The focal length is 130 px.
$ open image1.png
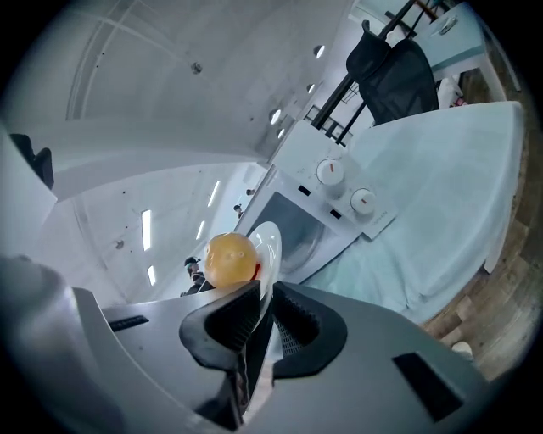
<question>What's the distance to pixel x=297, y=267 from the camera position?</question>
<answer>13.5 inches.</answer>
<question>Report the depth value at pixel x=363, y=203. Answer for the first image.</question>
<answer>7.2 inches.</answer>
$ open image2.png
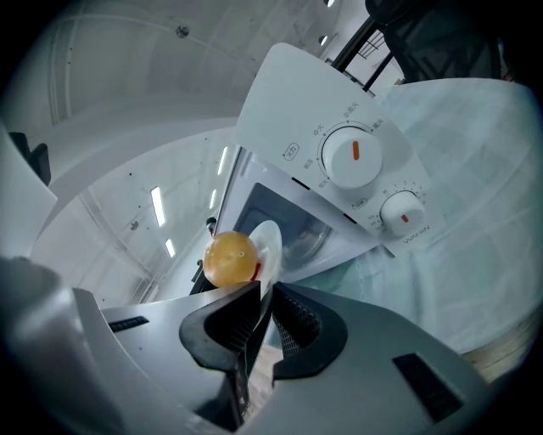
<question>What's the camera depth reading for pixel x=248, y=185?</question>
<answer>6.3 inches.</answer>
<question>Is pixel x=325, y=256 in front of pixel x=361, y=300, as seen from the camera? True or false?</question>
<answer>False.</answer>
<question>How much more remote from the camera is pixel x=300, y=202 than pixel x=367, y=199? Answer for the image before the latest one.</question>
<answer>2.7 inches.</answer>
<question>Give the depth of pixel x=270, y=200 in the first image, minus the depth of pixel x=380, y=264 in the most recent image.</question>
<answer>3.8 inches.</answer>
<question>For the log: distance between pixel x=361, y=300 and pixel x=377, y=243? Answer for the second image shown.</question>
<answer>3.8 inches.</answer>
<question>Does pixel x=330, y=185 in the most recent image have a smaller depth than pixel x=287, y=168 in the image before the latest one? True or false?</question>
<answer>True.</answer>
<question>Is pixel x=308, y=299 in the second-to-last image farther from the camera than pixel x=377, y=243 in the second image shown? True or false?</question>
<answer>False.</answer>
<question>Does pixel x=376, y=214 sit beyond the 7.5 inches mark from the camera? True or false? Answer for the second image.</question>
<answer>False.</answer>
